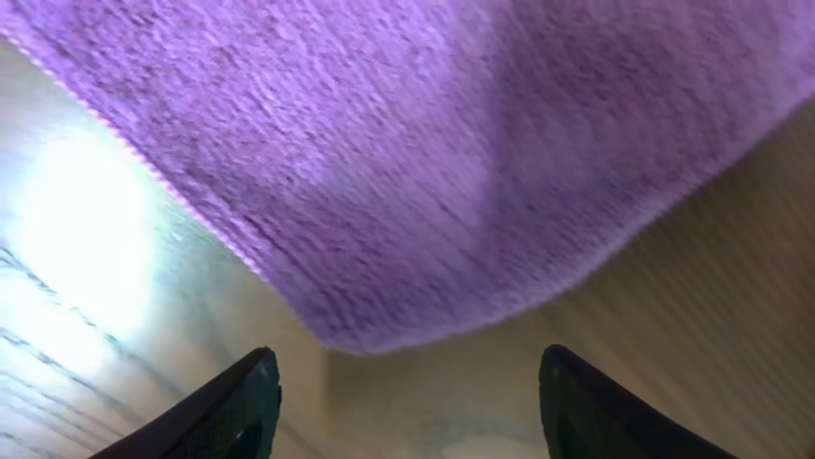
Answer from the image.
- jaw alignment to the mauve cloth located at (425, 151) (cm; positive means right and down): +1, -4
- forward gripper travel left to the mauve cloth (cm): 5
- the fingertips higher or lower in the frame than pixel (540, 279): lower
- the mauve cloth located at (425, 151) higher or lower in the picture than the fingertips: higher
